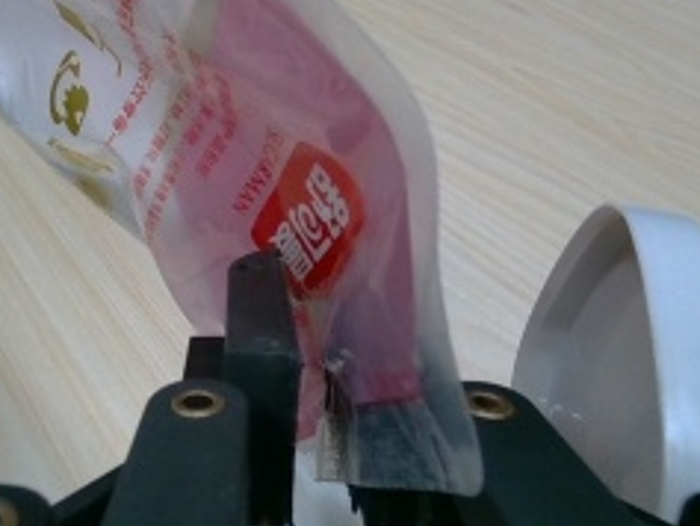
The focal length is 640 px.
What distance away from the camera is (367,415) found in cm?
7.2

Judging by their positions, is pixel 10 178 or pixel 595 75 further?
pixel 595 75

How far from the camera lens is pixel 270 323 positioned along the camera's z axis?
0.08 m

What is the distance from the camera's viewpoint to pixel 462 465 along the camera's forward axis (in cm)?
6.6

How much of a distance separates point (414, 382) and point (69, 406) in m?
0.26

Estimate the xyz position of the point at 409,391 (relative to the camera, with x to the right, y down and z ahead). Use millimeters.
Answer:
(6, 13, 69)

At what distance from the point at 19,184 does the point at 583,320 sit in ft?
1.11

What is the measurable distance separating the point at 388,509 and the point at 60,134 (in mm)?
118

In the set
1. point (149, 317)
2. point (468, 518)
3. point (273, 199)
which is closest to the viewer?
point (468, 518)

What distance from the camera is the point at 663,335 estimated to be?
99 millimetres

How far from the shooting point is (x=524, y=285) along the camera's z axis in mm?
327

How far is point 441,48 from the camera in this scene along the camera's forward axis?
446 mm

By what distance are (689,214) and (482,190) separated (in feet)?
0.33

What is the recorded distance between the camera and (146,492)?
0.191 feet

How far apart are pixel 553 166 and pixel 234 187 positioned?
0.30 meters

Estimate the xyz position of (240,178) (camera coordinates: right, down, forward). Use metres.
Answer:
(-0.018, -0.014, 0.105)

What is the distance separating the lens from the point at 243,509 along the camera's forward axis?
5.9 cm

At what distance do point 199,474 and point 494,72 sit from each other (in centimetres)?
40.8

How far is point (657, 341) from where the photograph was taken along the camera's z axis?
0.322ft

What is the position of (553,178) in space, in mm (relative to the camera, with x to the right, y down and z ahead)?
(109, -46, 371)

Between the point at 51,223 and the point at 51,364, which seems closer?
the point at 51,364

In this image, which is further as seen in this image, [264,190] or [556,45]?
[556,45]

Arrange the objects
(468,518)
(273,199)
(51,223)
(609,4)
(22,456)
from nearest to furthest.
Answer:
(468,518) < (273,199) < (22,456) < (51,223) < (609,4)
